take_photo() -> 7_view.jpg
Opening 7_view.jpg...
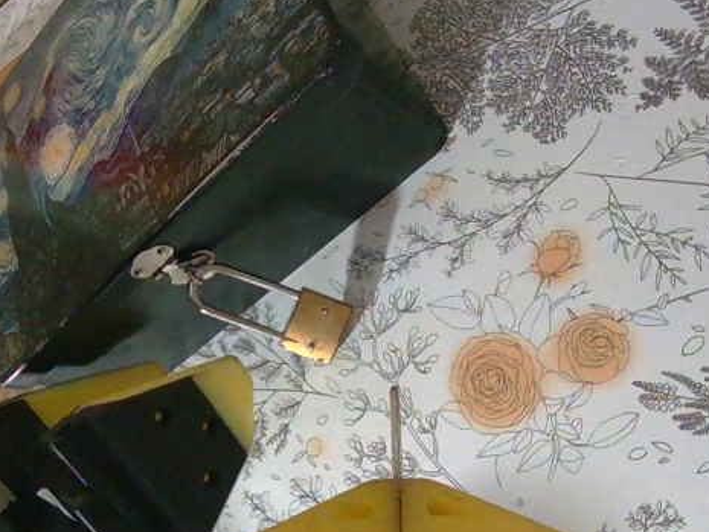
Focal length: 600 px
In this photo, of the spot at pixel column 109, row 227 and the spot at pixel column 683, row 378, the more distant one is the spot at pixel column 109, row 227.
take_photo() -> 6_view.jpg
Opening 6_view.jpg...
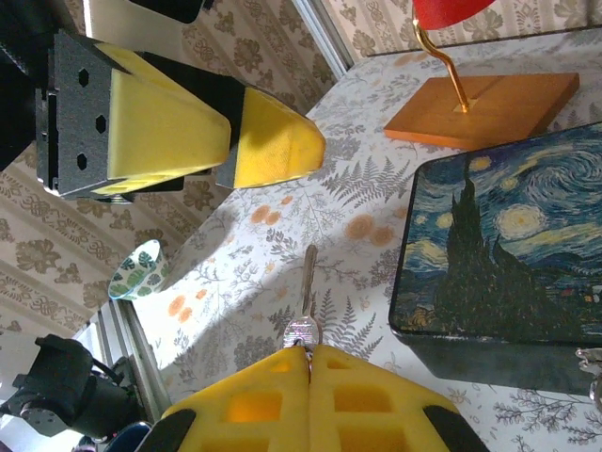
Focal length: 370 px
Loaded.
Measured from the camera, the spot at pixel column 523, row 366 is 23.4 cm away.
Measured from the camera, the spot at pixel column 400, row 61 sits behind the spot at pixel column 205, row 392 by 64.0 cm.
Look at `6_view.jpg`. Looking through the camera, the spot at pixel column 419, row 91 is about 56.7 cm away.
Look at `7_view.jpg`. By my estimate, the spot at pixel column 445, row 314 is 25.6 cm from the camera.
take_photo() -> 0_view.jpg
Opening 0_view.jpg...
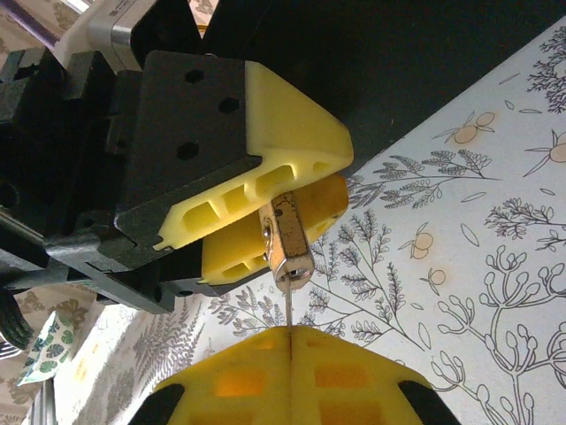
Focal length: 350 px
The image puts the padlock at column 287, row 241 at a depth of 9.9 cm.
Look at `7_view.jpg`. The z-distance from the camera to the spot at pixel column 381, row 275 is 28.0 cm.
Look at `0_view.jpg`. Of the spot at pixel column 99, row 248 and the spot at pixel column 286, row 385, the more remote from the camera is the spot at pixel column 99, row 248.
